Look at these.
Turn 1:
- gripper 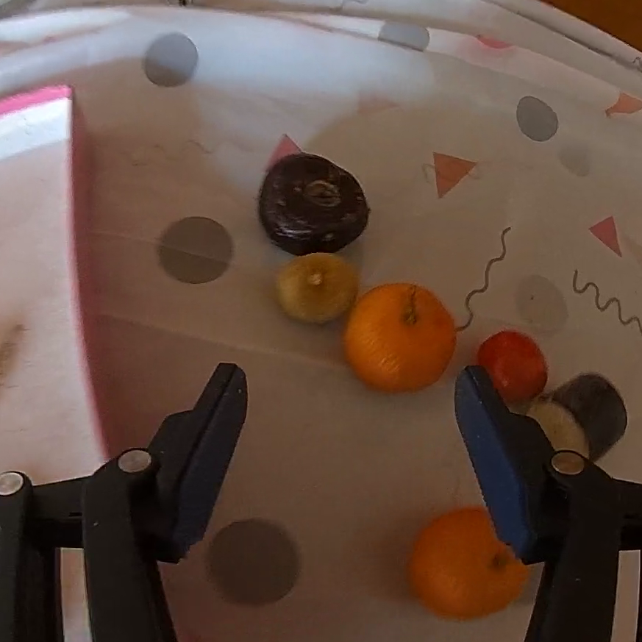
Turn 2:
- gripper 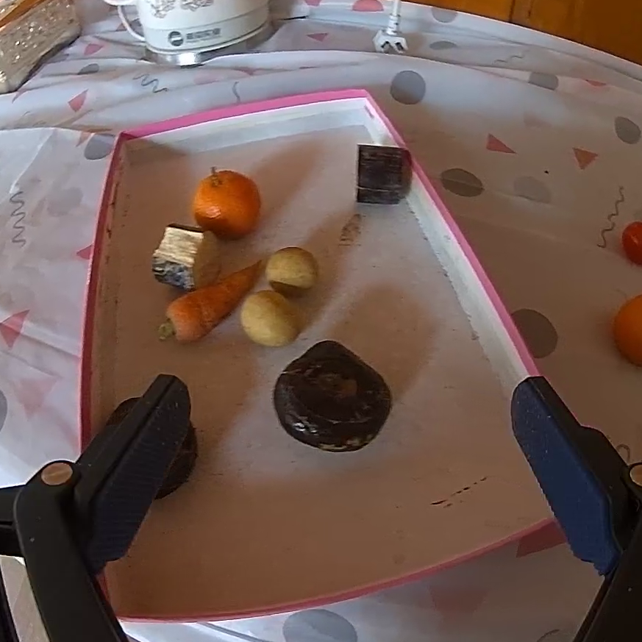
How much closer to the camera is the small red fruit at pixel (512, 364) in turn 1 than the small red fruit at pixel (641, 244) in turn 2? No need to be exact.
10 cm
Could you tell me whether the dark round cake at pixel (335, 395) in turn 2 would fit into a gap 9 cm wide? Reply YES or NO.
YES
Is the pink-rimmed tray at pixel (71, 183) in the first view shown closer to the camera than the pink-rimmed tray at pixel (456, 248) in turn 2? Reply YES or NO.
YES
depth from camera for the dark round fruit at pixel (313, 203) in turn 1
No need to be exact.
18 cm
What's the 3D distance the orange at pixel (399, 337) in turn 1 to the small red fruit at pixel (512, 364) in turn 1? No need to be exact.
5 cm
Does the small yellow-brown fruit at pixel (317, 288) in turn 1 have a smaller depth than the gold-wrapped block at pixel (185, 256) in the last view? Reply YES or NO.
YES
